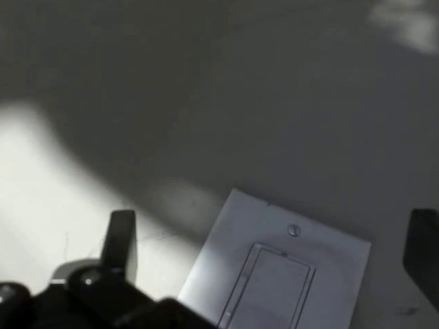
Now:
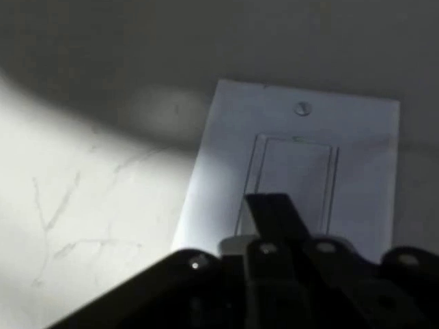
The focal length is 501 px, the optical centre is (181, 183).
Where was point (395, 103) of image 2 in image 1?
[368, 244]
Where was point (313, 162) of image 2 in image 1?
[293, 276]
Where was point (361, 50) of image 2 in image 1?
[350, 192]
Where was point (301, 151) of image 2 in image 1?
[285, 264]
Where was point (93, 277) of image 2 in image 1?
hidden
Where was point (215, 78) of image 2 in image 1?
[230, 185]
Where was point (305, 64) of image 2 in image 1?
[304, 192]
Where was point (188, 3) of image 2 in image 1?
[222, 116]
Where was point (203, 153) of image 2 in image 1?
[207, 247]
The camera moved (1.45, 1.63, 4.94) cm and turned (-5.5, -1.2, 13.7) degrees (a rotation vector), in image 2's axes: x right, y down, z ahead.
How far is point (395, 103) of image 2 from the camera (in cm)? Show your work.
Same point in image 1: (368, 244)
Lens distortion: small
Without the rotation = (368, 244) rotated by (5.5, 1.2, -13.7) degrees = (383, 149)
Disparity in y = 149 - 103 = 46 px
Pixels from centre = 149 - 183 = -34 px
Depth = (focal length * move down - pixels from centre * move ahead) / disparity = (501 * 1.63 - (-34) * 4.94) / 46 = (816.63 - (-167.96)) / 46 = 984.59 / 46 = 21.4 cm
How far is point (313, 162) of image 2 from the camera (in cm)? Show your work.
Same point in image 1: (293, 276)
Lens distortion: small
Without the rotation = (293, 276) rotated by (5.5, 1.2, -13.7) degrees = (316, 198)
Disparity in y = 198 - 162 = 36 px
Pixels from centre = 198 - 183 = 15 px
Depth = (focal length * move down - pixels from centre * move ahead) / disparity = (501 * 1.63 - 15 * 4.94) / 36 = (816.63 - 74.1) / 36 = 742.53 / 36 = 20.6 cm
